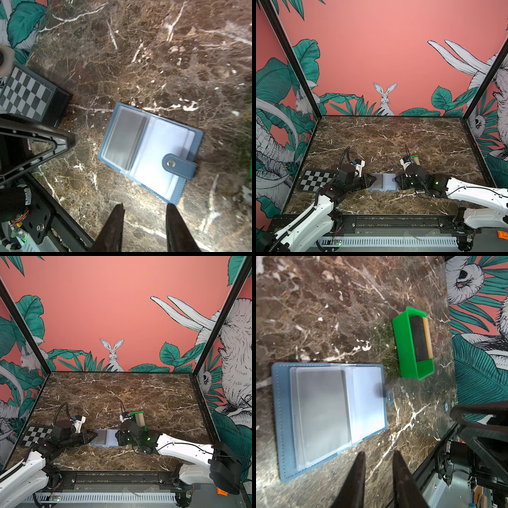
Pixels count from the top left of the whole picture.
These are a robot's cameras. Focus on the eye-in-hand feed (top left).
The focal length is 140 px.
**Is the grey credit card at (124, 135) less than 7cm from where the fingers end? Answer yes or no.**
No.

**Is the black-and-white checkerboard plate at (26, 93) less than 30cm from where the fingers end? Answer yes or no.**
No.

